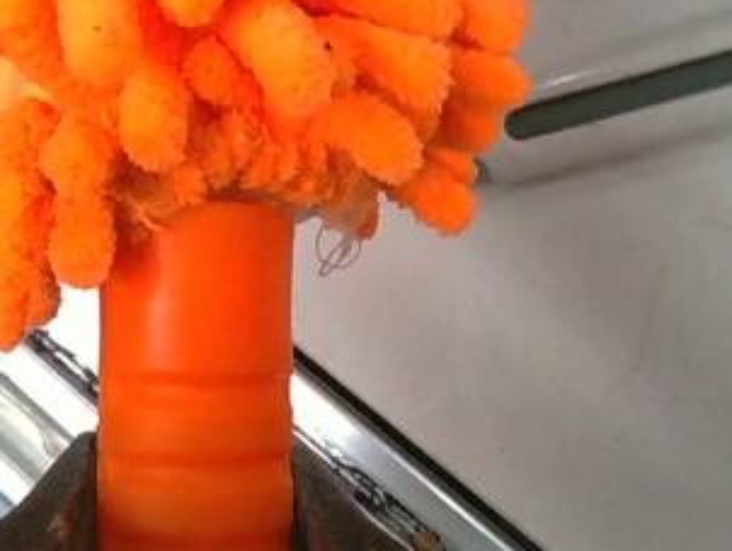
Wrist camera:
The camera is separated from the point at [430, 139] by 12.9 centimeters.
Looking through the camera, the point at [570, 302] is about 27.6 centimeters away.
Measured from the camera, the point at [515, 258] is 27.8 centimeters away.
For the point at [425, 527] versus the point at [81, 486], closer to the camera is the point at [81, 486].
